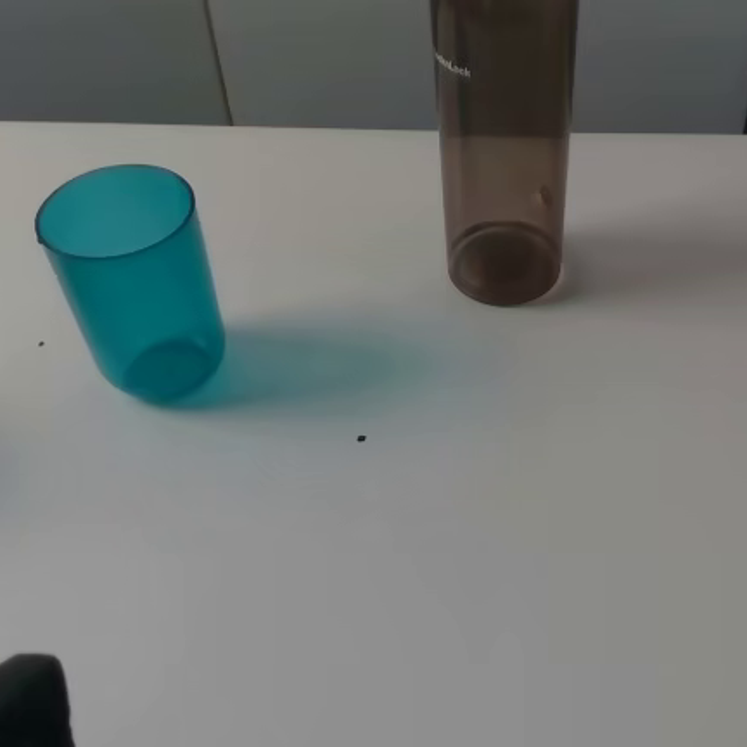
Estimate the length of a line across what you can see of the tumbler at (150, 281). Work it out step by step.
Actual size ≈ 5.9 cm
Opposite edges: (69, 300), (210, 268)
Size in the image = √((210 − 69)² + (300 − 268)²) = 145 px
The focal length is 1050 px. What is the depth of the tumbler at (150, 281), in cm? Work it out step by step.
Depth = focal length × actual size ÷ size in the image = 1050 × 5.9 ÷ 145 = 42.7 cm
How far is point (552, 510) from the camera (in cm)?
43.2
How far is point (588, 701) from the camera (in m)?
0.37
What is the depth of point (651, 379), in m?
0.48
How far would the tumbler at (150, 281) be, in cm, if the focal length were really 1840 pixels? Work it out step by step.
Depth = focal length × actual size ÷ size in the image = 1840 × 5.9 ÷ 145 = 74.9 cm
